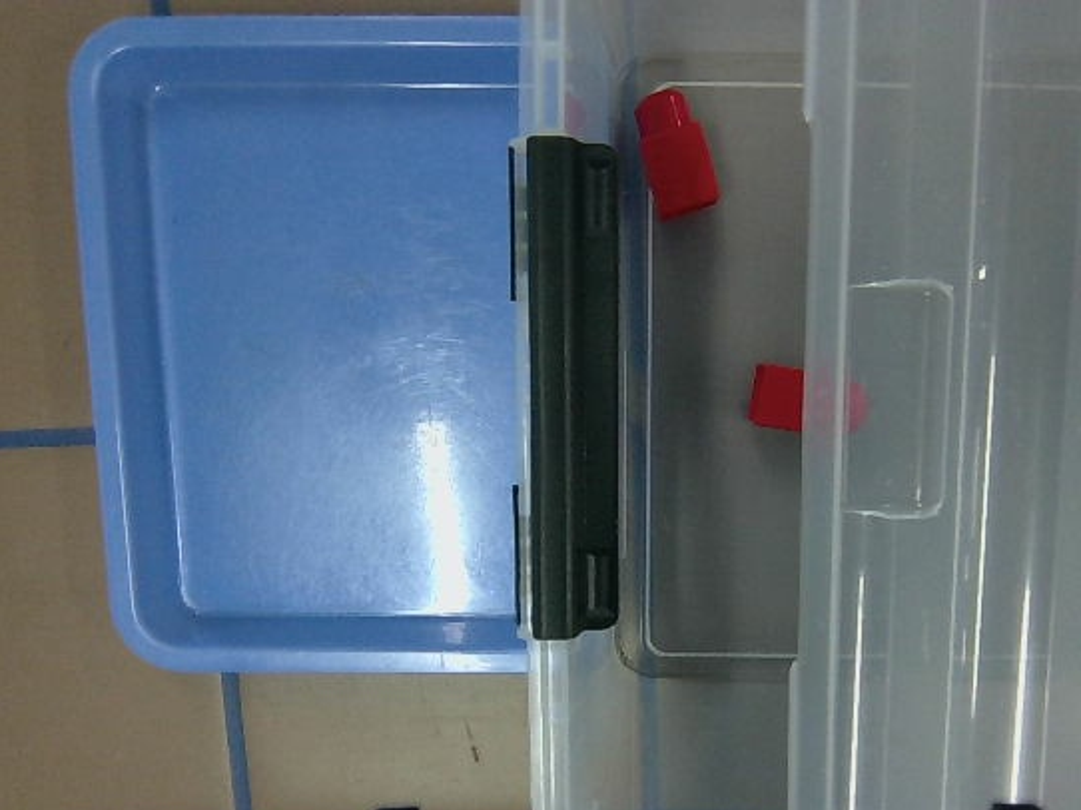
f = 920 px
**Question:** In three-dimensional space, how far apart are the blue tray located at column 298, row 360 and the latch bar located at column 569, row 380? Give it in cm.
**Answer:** Estimated: 23.3 cm.

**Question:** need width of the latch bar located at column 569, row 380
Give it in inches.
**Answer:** Around 1.3 in across.

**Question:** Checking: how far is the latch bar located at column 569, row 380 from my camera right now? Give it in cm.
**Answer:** Maybe 33.0 cm.

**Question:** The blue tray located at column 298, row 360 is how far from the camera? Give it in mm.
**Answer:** Roughly 497 mm from the viewpoint.

